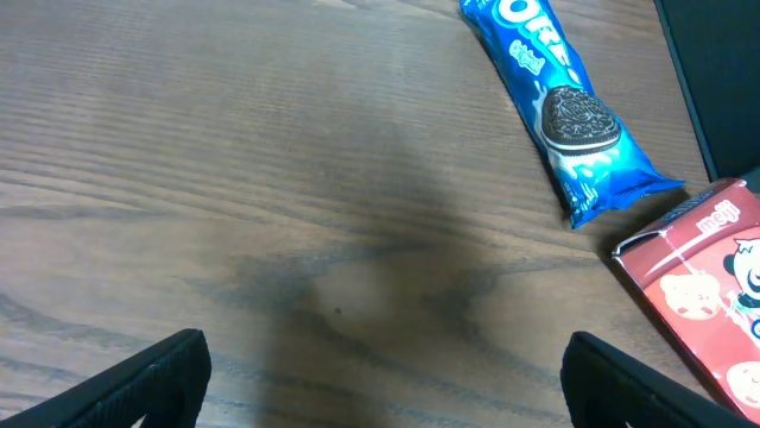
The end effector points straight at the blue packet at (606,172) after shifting 116 mm right and 4 mm up.
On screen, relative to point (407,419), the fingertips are higher.
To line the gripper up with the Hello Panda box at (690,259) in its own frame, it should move 142 mm right and 24 mm down.
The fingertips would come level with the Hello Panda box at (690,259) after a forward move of 78 mm.
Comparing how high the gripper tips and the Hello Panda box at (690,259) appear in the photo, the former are lower.
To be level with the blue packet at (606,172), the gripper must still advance 116 mm.
